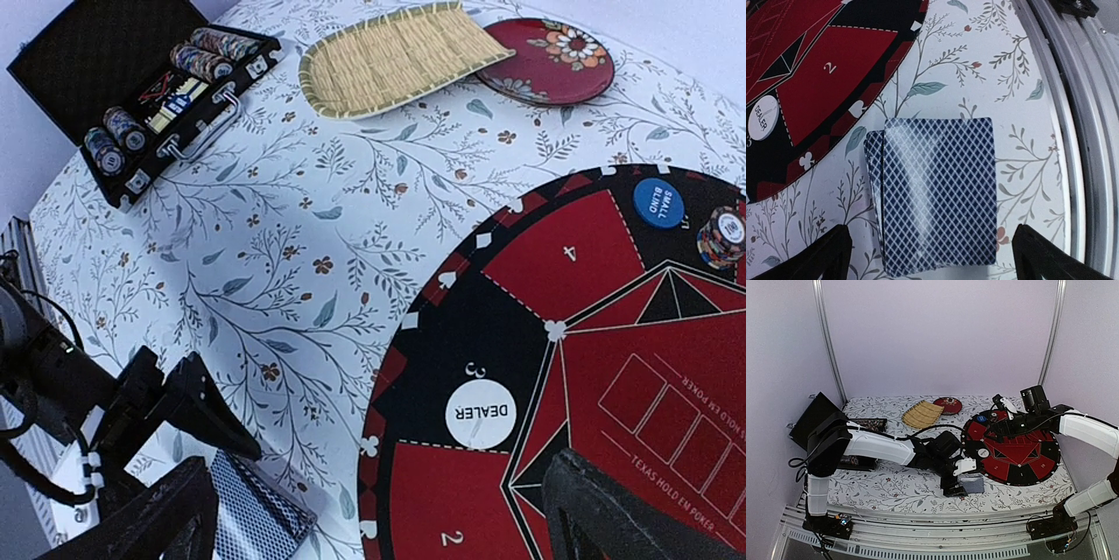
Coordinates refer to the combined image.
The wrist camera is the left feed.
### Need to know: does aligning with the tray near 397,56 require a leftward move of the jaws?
No

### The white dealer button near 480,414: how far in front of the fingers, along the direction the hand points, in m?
0.120 meters

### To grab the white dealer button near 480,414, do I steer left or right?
Right

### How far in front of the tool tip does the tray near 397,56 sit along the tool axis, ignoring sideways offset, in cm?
40.1 centimeters

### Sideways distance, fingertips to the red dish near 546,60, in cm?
Right: 18.2 centimeters

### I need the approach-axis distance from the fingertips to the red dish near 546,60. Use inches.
13.9 inches

